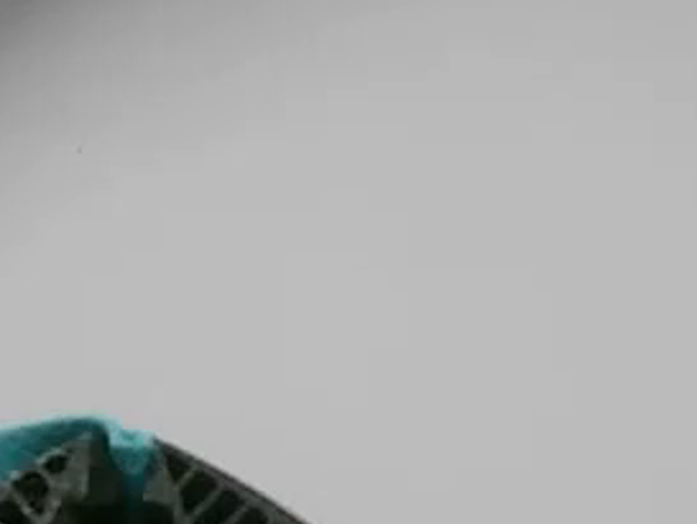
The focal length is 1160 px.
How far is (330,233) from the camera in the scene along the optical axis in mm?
485

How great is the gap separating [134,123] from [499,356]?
0.370 meters

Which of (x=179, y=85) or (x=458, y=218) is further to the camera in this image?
(x=179, y=85)

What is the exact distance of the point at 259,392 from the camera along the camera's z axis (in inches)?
17.84

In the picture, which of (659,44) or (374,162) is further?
(374,162)

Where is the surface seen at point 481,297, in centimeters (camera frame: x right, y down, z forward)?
(4.5, 1.2, 40.8)

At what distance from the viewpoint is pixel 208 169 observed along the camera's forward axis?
0.592 meters

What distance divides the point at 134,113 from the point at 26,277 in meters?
0.122

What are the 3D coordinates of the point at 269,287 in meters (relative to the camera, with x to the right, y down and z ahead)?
(-0.033, 0.011, 0.491)

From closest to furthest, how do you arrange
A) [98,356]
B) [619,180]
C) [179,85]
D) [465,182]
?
1. [619,180]
2. [465,182]
3. [98,356]
4. [179,85]

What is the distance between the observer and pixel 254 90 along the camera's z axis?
61.2cm

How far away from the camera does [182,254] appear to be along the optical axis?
0.554 m

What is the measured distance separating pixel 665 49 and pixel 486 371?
0.134m

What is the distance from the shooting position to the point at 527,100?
1.499 feet

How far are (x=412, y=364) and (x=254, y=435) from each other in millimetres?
71

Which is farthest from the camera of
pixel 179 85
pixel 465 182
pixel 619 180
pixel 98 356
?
pixel 179 85

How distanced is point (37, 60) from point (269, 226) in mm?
452

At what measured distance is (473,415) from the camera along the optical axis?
37.7cm

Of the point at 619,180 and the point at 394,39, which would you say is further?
the point at 394,39

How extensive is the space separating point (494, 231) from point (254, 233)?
0.137 m

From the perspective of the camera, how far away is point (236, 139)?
590 mm

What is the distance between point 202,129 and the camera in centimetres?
62.5

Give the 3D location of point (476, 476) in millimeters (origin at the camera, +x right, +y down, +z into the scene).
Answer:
(38, 65, 362)
